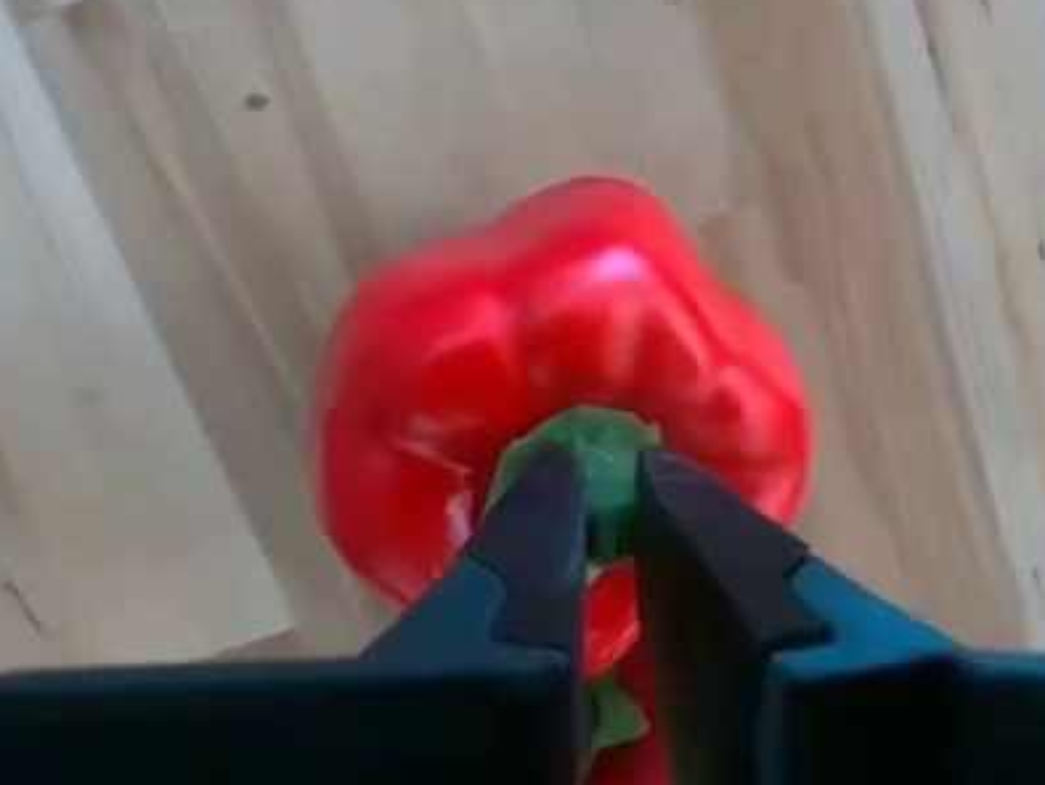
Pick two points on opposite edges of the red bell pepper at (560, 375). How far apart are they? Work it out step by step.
True size: about 6.9 cm
Opposite edges: (313, 428), (773, 331)
Apparent size = sqrt((773 - 313)^2 + (428 - 331)^2) = 470 px
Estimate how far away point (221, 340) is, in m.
0.188
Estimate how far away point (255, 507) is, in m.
0.196
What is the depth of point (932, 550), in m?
0.203
